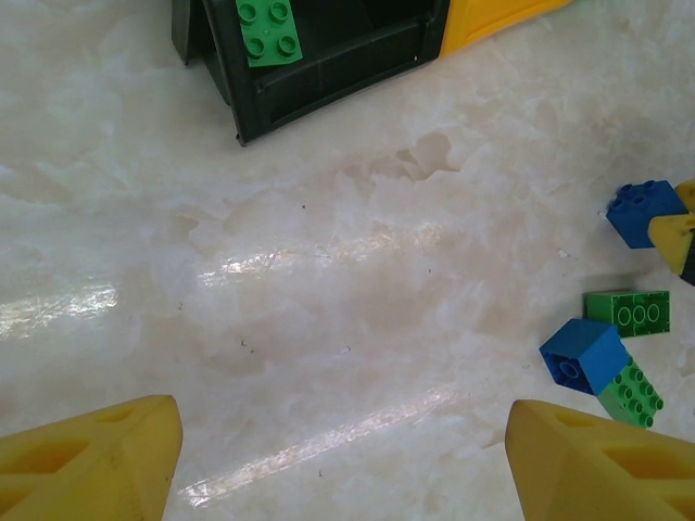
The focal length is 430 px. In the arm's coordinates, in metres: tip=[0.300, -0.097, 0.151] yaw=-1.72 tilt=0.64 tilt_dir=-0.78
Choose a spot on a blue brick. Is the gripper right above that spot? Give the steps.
Blue brick: pixel (584, 355)
Spot straight below the gripper: (236, 341)
Error right in the picture ≈ 0.214 m
Error up in the picture ≈ -0.014 m
Picture right, in the arm's axes = (cos(yaw), sin(yaw)) = (cos(-1.72), sin(-1.72)) = (-0.149, -0.989)
Picture up, in the arm's axes = (-sin(yaw), cos(yaw)) = (0.989, -0.149)
Move = error right * picture right + error up * picture up = 0.214 * (-0.149, -0.989) + (-0.014) * (0.989, -0.149) = (-0.046, -0.210) m
Target = tip + move = (0.300, -0.097) + (-0.046, -0.210) = (0.254, -0.307) m
Length of the move = sqrt((-0.046)^2 + (-0.210)^2) = 0.215 m
Lined up (within 0.02 m)? 0.215 >= 0.02, so no
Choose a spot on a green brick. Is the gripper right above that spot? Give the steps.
Green brick: pixel (637, 314)
Spot straight below the gripper: (236, 341)
Error right in the picture ≈ 0.283 m
Error up in the picture ≈ 0.010 m
Picture right, in the arm's axes = (cos(yaw), sin(yaw)) = (cos(-1.72), sin(-1.72)) = (-0.149, -0.989)
Picture up, in the arm's axes = (-sin(yaw), cos(yaw)) = (0.989, -0.149)
Move = error right * picture right + error up * picture up = 0.283 * (-0.149, -0.989) + 0.010 * (0.989, -0.149) = (-0.032, -0.281) m
Target = tip + move = (0.300, -0.097) + (-0.032, -0.281) = (0.268, -0.378) m
Length of the move = sqrt((-0.032)^2 + (-0.281)^2) = 0.283 m
Lined up (within 0.02 m)? 0.283 >= 0.02, so no
